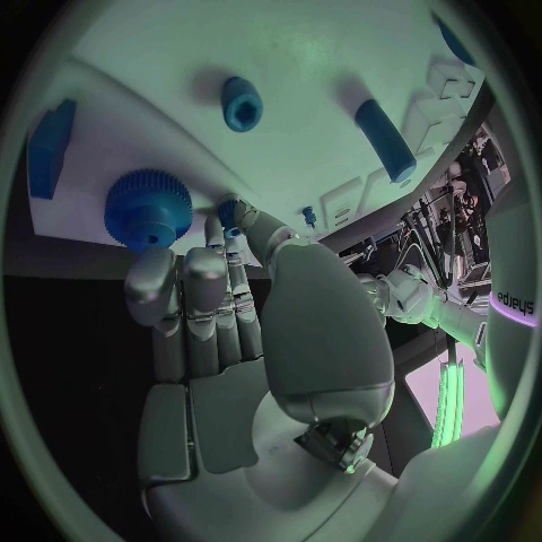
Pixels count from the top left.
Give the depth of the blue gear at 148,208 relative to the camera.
7.0 cm

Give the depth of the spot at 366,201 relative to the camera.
18.8 cm

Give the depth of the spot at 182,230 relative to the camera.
10.2 cm

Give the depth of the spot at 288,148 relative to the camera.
8.3 cm

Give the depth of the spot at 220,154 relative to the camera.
6.9 cm

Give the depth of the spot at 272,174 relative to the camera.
10.2 cm

